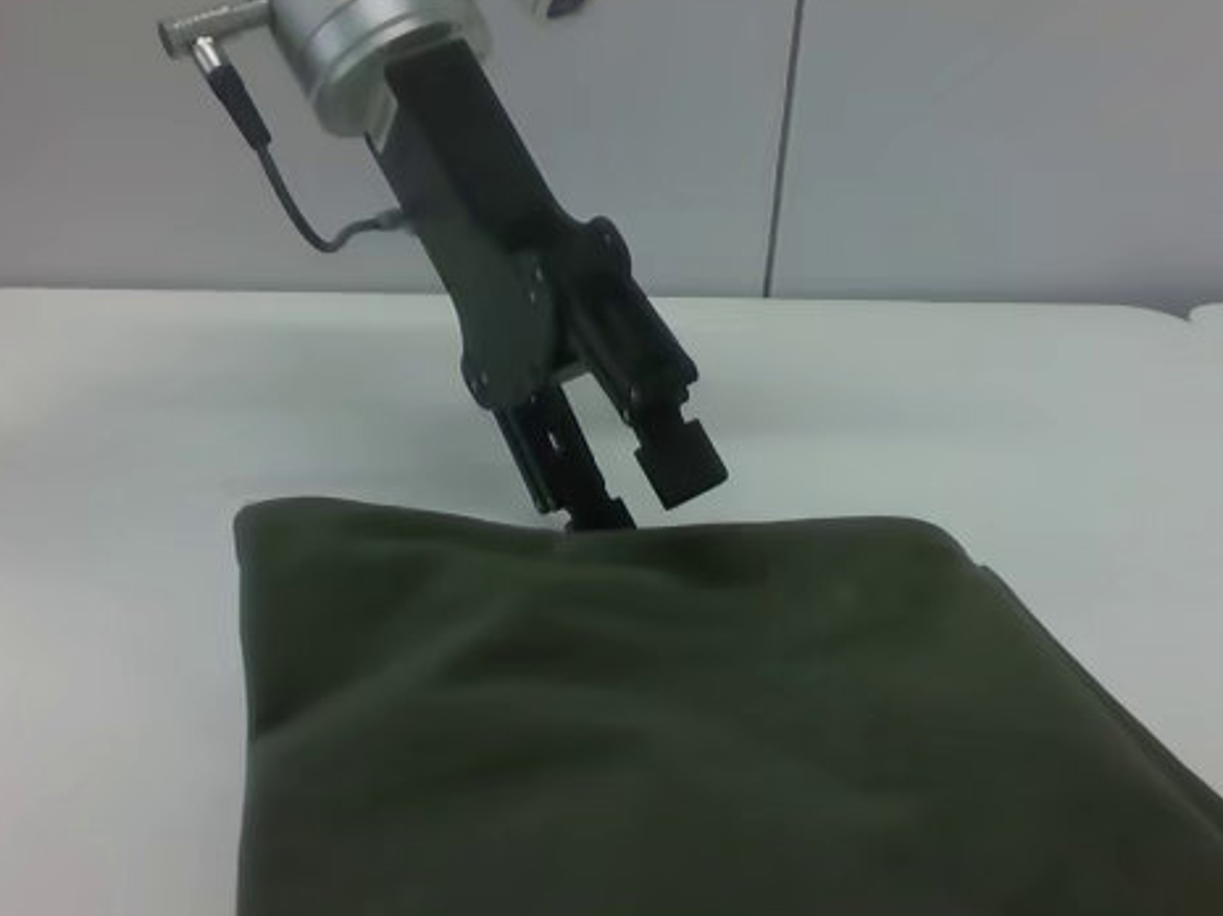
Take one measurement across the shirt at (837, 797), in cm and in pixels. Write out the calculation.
Actual size: about 23.9 cm
Edges: (245, 797), (1219, 797)
Size in pixels = 1219 - 245 = 974 px
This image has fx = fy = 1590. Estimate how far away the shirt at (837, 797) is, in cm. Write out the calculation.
Distance from the camera = focal length * actual size / size in pixels = 1590 * 23.9 / 974 = 39.0 cm
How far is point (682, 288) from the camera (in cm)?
78.9
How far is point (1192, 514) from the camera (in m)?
0.580
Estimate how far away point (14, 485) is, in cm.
53.9
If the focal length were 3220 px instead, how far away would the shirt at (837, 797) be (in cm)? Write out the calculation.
Distance from the camera = focal length * actual size / size in pixels = 3220 * 23.9 / 974 = 79.0 cm
